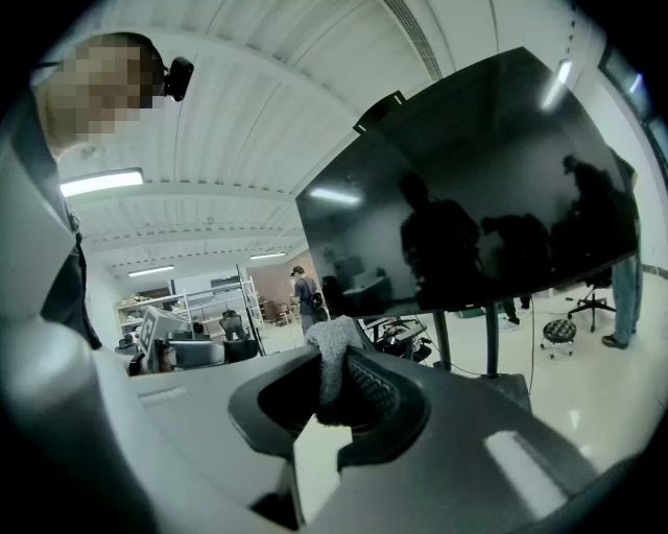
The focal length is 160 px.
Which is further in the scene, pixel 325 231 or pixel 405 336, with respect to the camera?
pixel 405 336

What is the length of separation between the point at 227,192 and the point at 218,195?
137 mm

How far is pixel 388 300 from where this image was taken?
0.56m

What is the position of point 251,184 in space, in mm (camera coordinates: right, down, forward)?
(-1291, -1304, 2109)

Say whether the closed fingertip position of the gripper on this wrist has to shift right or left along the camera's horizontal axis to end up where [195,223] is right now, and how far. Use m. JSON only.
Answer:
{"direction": "left", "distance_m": 2.673}

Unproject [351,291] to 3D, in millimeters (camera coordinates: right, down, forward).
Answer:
(73, 103, 683)

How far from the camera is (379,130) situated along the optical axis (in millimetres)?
466

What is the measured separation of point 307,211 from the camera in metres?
0.80

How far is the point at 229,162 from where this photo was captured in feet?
5.09

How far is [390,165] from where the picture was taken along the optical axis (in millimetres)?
472

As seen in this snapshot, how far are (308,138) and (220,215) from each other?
83.66 inches

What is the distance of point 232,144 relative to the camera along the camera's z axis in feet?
4.37

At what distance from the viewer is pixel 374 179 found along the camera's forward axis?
1.722 ft

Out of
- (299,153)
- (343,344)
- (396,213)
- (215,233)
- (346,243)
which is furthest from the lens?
(215,233)

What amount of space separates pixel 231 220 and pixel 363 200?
10.576 ft

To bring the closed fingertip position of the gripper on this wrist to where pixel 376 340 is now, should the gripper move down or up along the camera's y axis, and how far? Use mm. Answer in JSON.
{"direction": "down", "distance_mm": 573}

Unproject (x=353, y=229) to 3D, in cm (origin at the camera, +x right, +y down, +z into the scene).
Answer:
(7.6, -15.5, 62.6)

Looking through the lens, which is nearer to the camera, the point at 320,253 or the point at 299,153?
the point at 320,253

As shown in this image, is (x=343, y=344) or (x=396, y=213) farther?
(x=396, y=213)

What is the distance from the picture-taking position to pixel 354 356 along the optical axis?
8.5 centimetres

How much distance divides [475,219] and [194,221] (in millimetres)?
3697

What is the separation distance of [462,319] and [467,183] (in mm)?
2677

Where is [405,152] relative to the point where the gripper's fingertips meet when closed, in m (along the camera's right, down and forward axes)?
(0.242, -0.436, 0.322)

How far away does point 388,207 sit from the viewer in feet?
1.67

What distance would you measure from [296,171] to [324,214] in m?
2.00

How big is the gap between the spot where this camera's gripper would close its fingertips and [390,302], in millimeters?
509

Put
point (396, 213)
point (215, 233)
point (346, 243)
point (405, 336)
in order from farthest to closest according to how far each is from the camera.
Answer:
point (215, 233) → point (405, 336) → point (346, 243) → point (396, 213)
